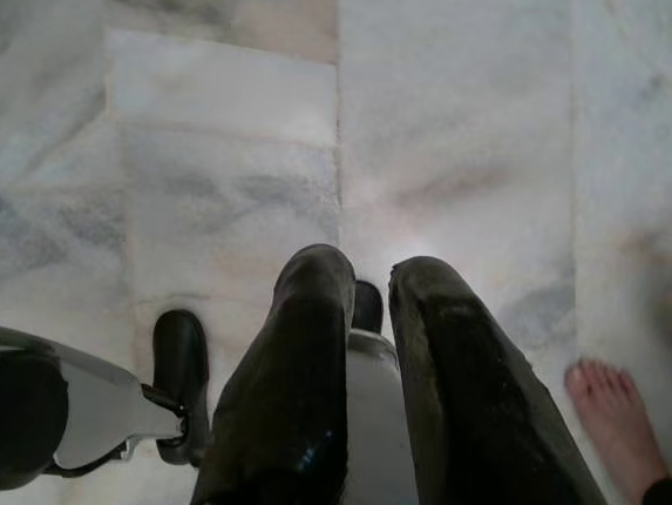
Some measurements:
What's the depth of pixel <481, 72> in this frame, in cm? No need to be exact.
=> 66cm.
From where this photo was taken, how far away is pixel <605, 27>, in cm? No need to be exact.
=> 67cm from the camera.
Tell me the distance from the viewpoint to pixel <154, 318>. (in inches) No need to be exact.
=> 26in from the camera.
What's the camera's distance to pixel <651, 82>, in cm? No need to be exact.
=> The camera is 67cm from pixel <651, 82>.
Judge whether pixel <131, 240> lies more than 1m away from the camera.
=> no
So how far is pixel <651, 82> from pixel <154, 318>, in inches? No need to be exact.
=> Straight line: 31in.
